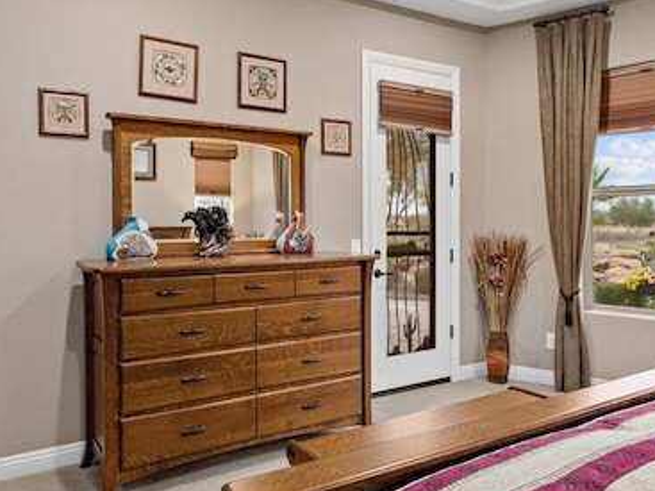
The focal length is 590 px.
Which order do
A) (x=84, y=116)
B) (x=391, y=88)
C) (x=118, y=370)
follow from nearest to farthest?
1. (x=118, y=370)
2. (x=84, y=116)
3. (x=391, y=88)

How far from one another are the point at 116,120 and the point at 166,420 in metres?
1.57

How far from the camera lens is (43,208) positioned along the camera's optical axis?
9.55 ft

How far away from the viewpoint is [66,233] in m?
2.98

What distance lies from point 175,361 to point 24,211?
43.1 inches

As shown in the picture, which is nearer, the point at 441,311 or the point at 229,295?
the point at 229,295

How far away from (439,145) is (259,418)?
8.54ft

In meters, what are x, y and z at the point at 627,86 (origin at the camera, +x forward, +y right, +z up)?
(4.11, 2.07, 1.10)

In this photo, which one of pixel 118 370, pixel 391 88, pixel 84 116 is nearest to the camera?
pixel 118 370

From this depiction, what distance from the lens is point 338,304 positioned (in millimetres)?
3204

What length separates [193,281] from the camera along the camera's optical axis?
2703 mm

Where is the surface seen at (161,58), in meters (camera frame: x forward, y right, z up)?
(3.22, -0.93, 1.05)

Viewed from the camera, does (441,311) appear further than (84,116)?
Yes

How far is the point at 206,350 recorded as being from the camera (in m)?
2.74

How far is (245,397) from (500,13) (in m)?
3.36

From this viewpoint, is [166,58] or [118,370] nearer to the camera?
[118,370]

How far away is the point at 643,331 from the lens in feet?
13.3

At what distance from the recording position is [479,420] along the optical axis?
5.68 ft

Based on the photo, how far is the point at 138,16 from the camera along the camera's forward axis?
3.15 m

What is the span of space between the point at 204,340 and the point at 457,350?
252 centimetres

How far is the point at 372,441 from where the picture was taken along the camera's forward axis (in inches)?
72.6

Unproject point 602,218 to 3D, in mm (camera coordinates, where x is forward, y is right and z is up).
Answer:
(4357, 2005, 197)

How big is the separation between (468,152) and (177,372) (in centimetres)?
303
